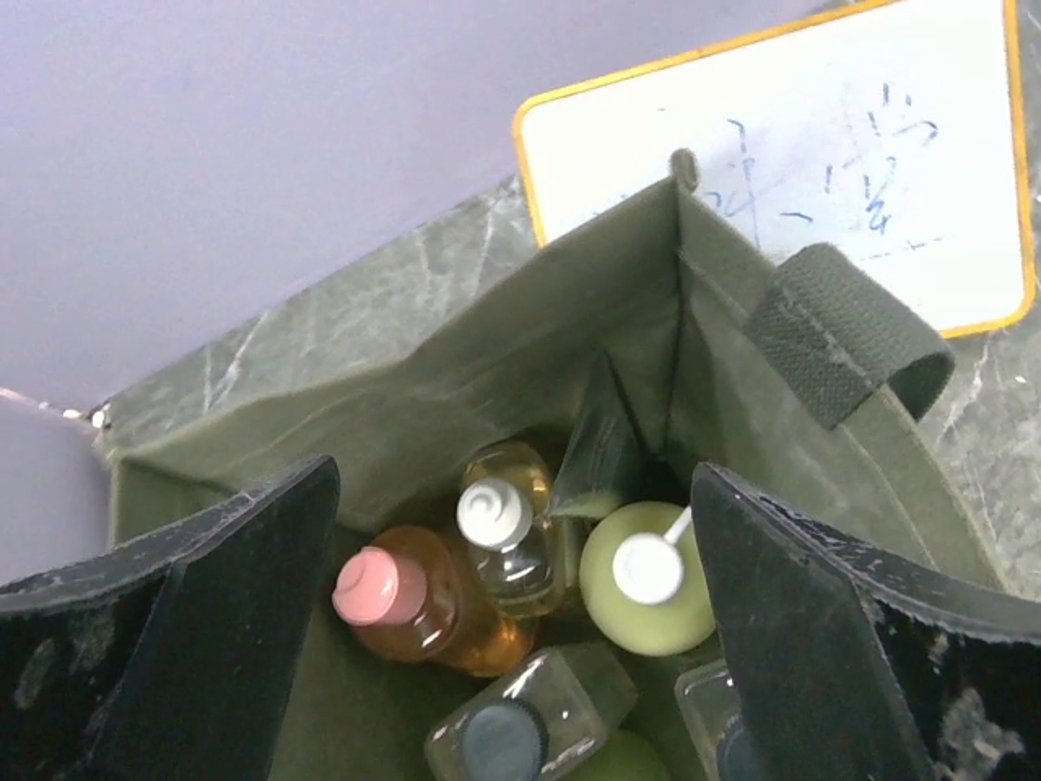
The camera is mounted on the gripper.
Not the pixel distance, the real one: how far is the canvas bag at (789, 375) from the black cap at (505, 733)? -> 18.5 cm.
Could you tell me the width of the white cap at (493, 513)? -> 3.4 cm.
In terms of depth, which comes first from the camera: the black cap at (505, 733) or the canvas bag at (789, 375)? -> The canvas bag.
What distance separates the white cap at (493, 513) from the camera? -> 28.1 cm.
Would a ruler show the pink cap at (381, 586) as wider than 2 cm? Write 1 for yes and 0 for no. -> 1
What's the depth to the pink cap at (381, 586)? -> 26.8 cm.
